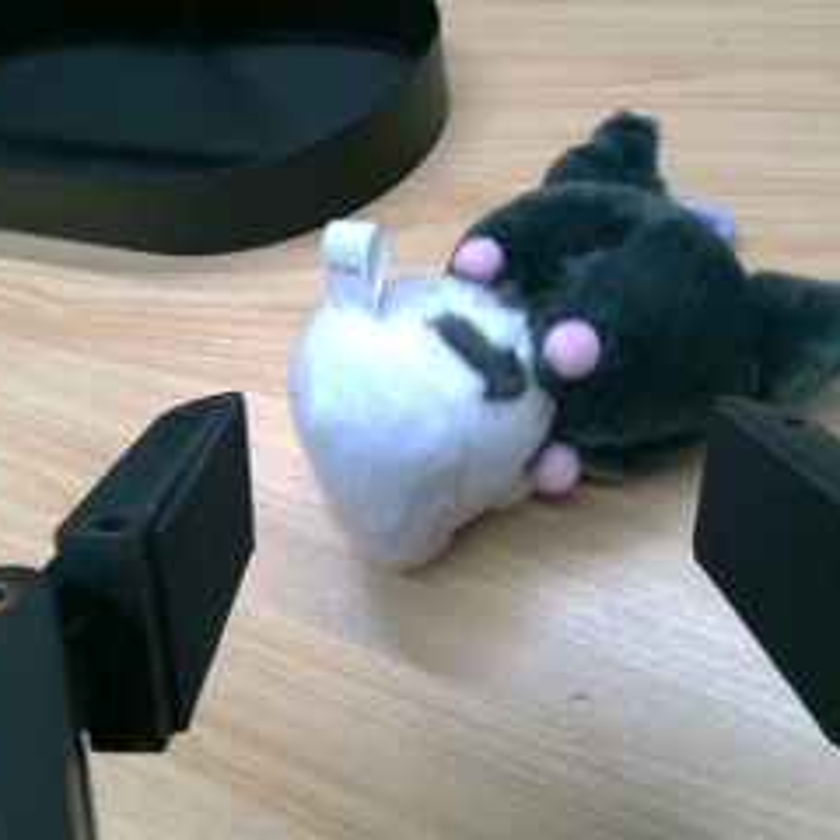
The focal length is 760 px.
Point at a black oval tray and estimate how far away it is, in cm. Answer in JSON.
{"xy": [162, 127], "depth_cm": 31.5}
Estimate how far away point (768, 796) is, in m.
0.128
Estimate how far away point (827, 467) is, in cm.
8.0
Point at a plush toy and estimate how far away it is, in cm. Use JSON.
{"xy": [533, 369], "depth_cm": 14.5}
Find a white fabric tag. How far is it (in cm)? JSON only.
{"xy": [355, 246], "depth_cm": 13.7}
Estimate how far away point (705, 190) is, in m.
0.232
